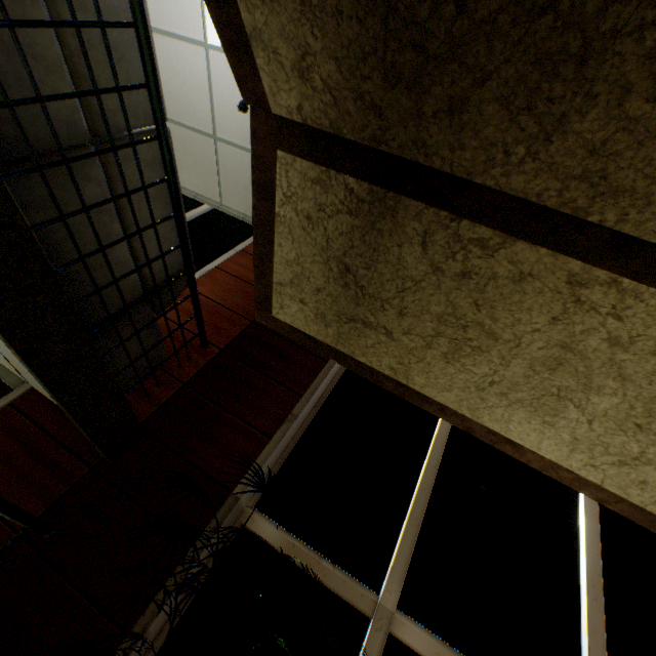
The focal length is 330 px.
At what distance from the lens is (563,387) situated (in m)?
2.35

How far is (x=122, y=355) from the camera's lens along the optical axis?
255 centimetres

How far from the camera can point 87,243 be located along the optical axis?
6.35 ft

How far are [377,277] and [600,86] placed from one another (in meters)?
1.58

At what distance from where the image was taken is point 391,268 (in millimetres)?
2451

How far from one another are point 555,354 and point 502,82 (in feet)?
5.59

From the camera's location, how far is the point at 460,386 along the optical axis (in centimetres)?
282

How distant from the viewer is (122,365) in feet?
8.52

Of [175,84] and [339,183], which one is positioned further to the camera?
[175,84]

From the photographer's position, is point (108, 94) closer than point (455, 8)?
No

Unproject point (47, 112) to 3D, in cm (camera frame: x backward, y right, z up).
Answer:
(-144, -123, 95)

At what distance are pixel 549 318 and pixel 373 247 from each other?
125 cm

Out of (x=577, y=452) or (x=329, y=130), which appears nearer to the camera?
(x=329, y=130)

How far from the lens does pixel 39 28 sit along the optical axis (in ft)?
4.29

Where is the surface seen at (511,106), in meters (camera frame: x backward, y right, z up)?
(-1.36, 0.76, 0.92)

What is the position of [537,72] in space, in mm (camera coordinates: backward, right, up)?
(-1215, 776, 947)

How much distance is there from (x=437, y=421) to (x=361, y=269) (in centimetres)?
184

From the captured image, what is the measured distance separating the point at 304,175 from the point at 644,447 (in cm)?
308

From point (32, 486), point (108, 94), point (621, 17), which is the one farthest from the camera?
point (32, 486)

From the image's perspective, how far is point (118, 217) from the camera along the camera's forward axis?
2.04 m

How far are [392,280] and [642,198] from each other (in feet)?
4.63

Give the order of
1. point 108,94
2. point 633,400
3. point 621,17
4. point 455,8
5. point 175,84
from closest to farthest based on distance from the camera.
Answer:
point 621,17, point 455,8, point 108,94, point 633,400, point 175,84

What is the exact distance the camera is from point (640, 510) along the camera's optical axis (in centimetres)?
268
